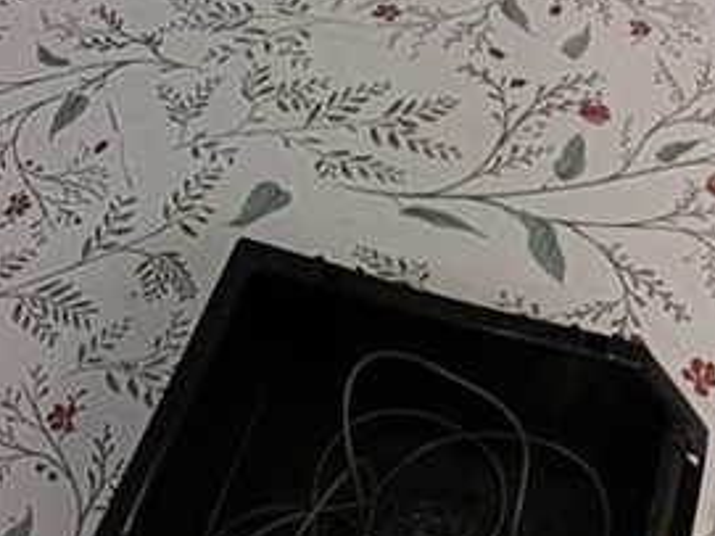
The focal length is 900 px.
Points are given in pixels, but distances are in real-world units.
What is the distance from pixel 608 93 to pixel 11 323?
31.1 centimetres

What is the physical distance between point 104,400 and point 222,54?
0.657 ft

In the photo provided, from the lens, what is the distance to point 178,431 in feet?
0.877

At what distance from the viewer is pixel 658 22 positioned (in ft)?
1.563

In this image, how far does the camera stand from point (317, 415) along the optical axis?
0.349 m

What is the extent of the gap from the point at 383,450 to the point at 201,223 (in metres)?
0.135

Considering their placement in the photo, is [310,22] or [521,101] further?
[310,22]

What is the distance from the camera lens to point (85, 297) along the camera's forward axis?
0.382m

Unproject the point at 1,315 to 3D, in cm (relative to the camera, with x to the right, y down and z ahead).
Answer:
(-15.6, 2.4, 37.6)

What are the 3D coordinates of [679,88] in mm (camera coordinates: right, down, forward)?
(171, -92, 449)

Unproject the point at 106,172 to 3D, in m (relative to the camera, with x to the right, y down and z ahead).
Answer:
(-0.120, -0.044, 0.418)

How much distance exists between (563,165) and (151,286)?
0.654ft

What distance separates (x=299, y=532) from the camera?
324 mm

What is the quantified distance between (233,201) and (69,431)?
130mm

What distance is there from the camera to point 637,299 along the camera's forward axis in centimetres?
38.2

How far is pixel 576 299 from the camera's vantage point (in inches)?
15.03

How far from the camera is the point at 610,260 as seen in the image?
0.393 meters

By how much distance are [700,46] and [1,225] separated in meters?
0.380

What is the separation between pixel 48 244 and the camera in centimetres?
39.6
